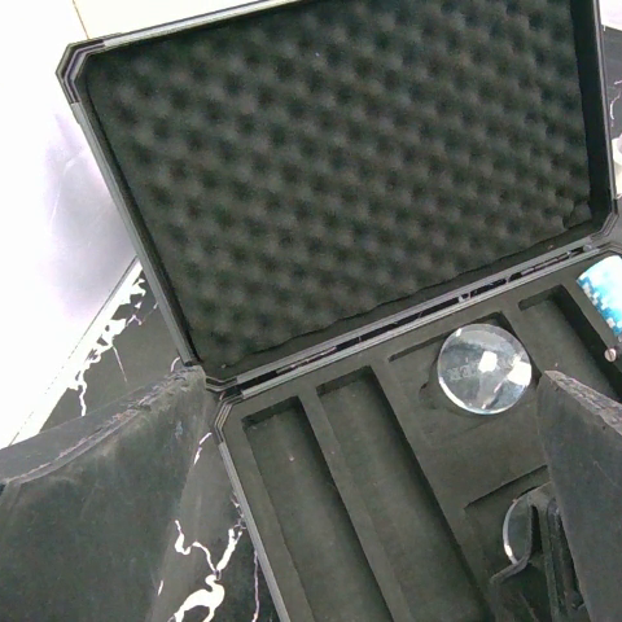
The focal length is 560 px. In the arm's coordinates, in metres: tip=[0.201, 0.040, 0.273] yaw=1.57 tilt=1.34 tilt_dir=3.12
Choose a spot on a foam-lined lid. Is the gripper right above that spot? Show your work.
Foam-lined lid: pixel (351, 148)
Spot straight below the gripper: (348, 500)
Error right in the image ≈ -0.005 m
Error up in the image ≈ 0.210 m
Image right, in the arm's axes = (cos(yaw), sin(yaw)) = (cos(1.57), sin(1.57)) = (0.001, 1.000)
Image up, in the arm's axes = (-sin(yaw), cos(yaw)) = (-1.000, 0.001)
Move = error right × image right + error up × image up = -0.005 × (0.001, 1.000) + 0.210 × (-1.000, 0.001) = (-0.210, -0.005) m
Goal = tip + move = (0.201, 0.040) + (-0.210, -0.005) = (-0.009, 0.035) m
Length of the move = √((-0.210)² + (-0.005)²) = 0.210 m
Lined up (within 0.02 m)? 0.210 ≥ 0.02, so no
